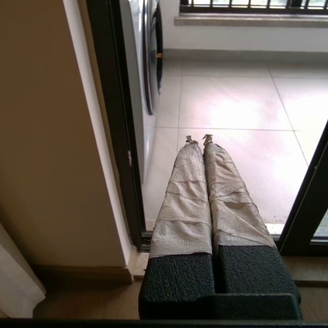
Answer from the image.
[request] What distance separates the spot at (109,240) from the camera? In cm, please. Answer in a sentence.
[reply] The z-distance from the camera to the spot at (109,240) is 83.2 centimeters.
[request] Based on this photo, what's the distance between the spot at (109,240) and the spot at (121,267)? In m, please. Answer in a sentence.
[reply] The real-world distance between the spot at (109,240) and the spot at (121,267) is approximately 0.141 meters.
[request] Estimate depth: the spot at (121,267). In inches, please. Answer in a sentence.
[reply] Along the camera's viewing axis, the spot at (121,267) is 36.2 inches out.
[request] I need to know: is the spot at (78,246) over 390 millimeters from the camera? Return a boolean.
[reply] True
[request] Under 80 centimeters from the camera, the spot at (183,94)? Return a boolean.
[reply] False
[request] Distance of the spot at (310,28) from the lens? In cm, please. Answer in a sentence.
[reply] The camera sees the spot at (310,28) at a depth of 195.2 centimeters.
